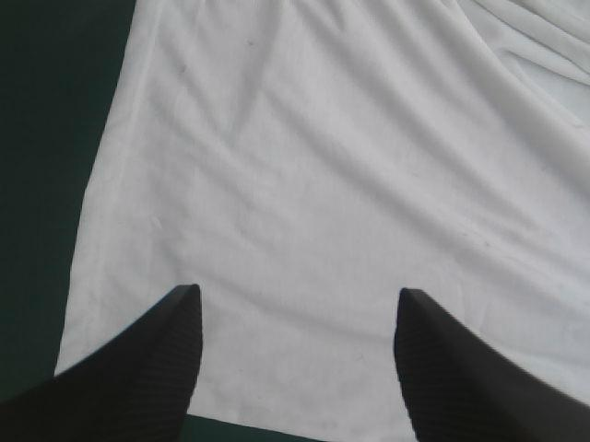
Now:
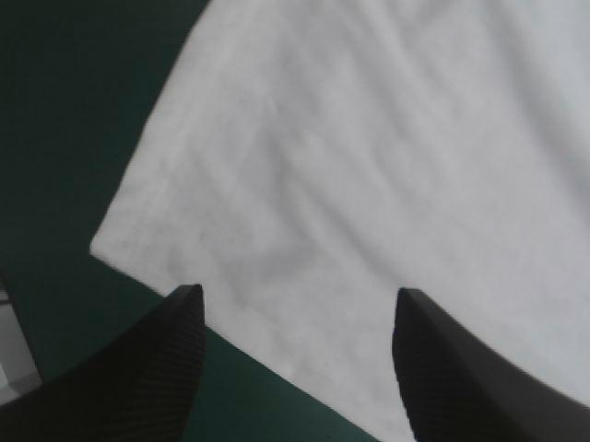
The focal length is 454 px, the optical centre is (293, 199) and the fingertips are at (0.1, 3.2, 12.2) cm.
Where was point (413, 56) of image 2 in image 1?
[238, 153]
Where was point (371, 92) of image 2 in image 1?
[220, 187]
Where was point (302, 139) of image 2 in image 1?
[184, 237]
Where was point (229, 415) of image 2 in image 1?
out of view
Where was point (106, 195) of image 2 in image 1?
[57, 335]
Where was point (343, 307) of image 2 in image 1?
[256, 348]
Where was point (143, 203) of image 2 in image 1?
[85, 331]
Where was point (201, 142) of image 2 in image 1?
[114, 267]
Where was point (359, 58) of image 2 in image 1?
[204, 168]
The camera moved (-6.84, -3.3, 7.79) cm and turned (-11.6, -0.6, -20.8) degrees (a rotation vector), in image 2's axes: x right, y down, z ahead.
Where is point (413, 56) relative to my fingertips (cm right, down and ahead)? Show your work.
Same point in image 1: (238, 153)
Lens distortion: small
Corrected for the turn = (238, 153) rotated by (11.6, 0.6, 20.8) degrees = (278, 42)
Parallax in x = 278 − 413 = -135 px
Pixels from centre = 278 − 293 = -15 px
Depth = (focal length × move right − pixels from centre × move ahead) ÷ parallax = (454 × (-6.84) − (-15) × 7.79) ÷ (-135) = (-3105.36 − (-116.85)) ÷ (-135) = -2988.51 ÷ (-135) = 22.1 cm
Right of the camera = (x − centre x) × depth ÷ focal length = (413 − 293) × 22.1 ÷ 454 = 5.8 cm
Down from the camera = (y − centre y) × depth ÷ focal length = (56 − 199) × 22.1 ÷ 454 = -7.0 cm
Offset = (right, down, depth) − fingertips = (5.8, -7.0, 22.1) − (0.1, 3.2, 12.2) = (5.7, -10.2, 9.9) cm
Would closing now pinch that exact spot? no
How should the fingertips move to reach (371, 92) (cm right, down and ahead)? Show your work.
Same point in image 1: (220, 187)
Lens distortion: small
Corrected for the turn = (220, 187) rotated by (11.6, 0.6, 20.8) degrees = (249, 70)
Parallax in x = 249 − 371 = -122 px
Pixels from centre = 249 − 293 = -44 px
Depth = (focal length × move right − pixels from centre × move ahead) ÷ parallax = (454 × (-6.84) − (-44) × 7.79) ÷ (-122) = (-3105.36 − (-342.76)) ÷ (-122) = -2762.6 ÷ (-122) = 22.6 cm
Right of the camera = (x − centre x) × depth ÷ focal length = (371 − 293) × 22.6 ÷ 454 = 3.9 cm
Down from the camera = (y − centre y) × depth ÷ focal length = (92 − 199) × 22.6 ÷ 454 = -5.3 cm
Offset = (right, down, depth) − fingertips = (3.9, -5.3, 22.6) − (0.1, 3.2, 12.2) = (3.8, -8.5, 10.4) cm
Would closing now pinch that exact spot? no
